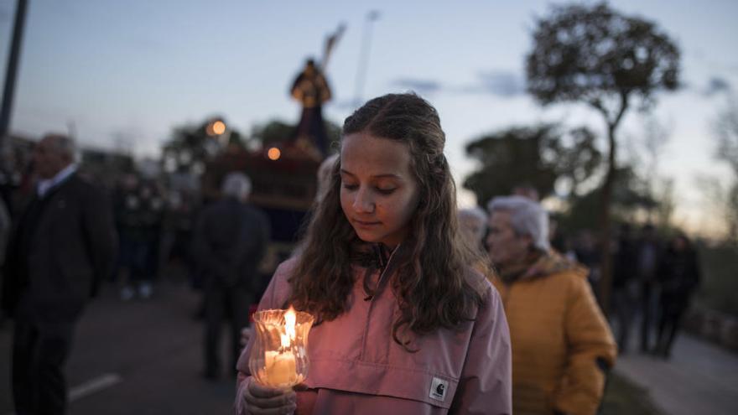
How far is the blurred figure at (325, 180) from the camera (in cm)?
317.8
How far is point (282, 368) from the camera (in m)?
1.49
